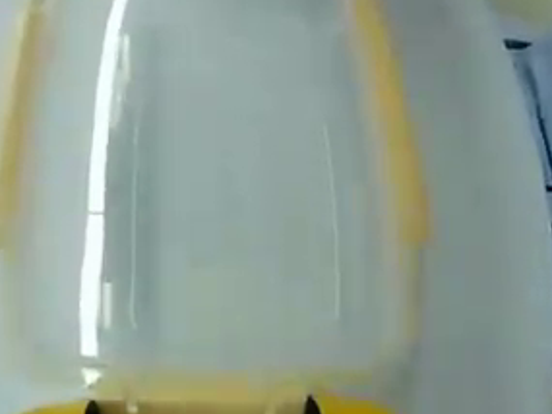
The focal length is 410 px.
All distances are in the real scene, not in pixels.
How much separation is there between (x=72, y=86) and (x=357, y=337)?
0.694 feet

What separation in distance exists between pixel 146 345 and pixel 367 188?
0.138 m

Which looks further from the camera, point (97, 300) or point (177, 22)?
point (177, 22)

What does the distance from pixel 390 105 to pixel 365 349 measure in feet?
0.438

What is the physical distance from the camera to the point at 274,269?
0.199 meters

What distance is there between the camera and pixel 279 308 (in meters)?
0.194

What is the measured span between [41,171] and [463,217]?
0.237m

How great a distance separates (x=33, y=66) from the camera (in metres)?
0.213

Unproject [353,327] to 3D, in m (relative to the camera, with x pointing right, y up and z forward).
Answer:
(0.040, -0.059, 0.195)

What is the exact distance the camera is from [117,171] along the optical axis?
203mm

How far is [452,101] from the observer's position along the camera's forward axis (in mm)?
231

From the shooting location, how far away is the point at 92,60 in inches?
8.57

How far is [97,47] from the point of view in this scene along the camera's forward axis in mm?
220

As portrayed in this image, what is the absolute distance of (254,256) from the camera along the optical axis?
19.9cm

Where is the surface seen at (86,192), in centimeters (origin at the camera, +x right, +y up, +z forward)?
(-9.9, 0.8, 19.8)

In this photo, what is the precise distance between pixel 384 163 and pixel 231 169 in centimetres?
8.3

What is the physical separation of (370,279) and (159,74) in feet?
0.528

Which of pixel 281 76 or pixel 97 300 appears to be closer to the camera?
pixel 97 300

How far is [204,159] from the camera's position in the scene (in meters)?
0.209

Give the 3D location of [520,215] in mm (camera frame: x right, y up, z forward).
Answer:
(150, -4, 217)
